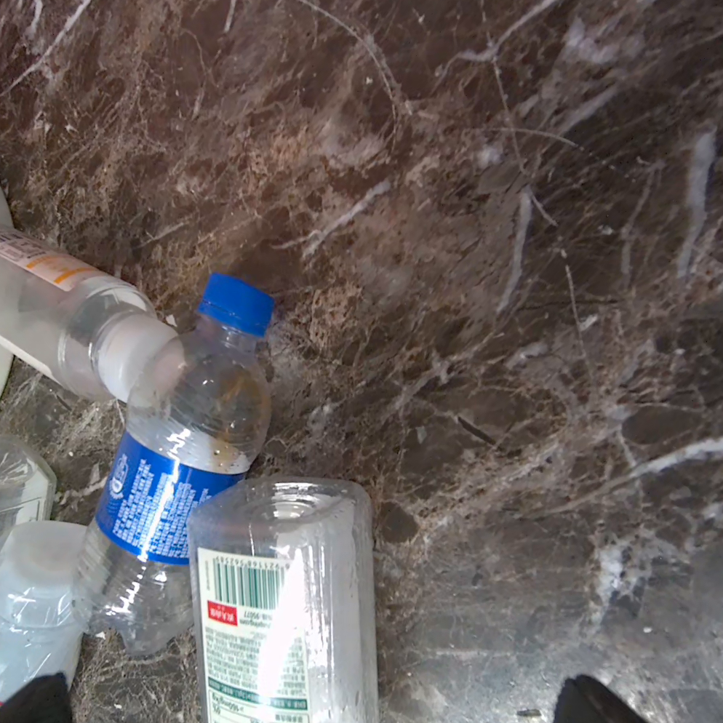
Question: Suppose the picture is mirrored left-to-right. Is the blue-capped bottle seen at <201, 397> then to the left or right of the white-labelled bottle seen at <65, 315>?
Answer: left

Question: Which way would a fan aimed from the white-labelled bottle seen at <65, 315> at the blue-capped bottle seen at <201, 397> push the air, right or left as seen by the camera?
Answer: right

